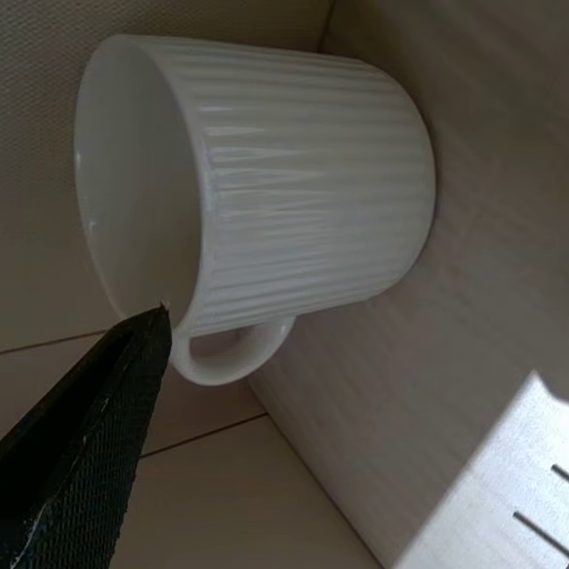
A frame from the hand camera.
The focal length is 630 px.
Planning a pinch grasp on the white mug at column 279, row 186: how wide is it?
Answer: around 12.0 cm
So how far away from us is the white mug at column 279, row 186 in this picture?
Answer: around 17.8 cm
